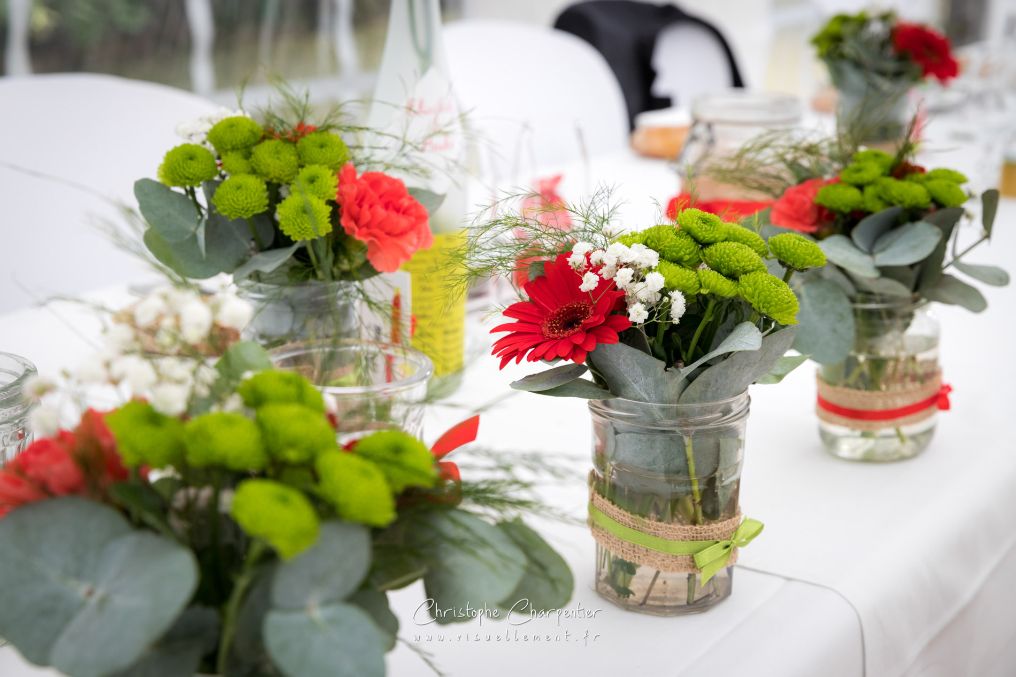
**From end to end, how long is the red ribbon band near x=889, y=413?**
approx. 87 mm

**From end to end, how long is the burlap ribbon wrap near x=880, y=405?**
approx. 90 mm

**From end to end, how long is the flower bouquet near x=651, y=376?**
approx. 222 mm

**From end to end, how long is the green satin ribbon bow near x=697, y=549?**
approx. 83 mm

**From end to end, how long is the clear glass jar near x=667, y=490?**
approx. 111 mm

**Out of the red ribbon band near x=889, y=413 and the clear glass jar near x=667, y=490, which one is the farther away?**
the red ribbon band

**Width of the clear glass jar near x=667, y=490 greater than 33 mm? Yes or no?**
yes

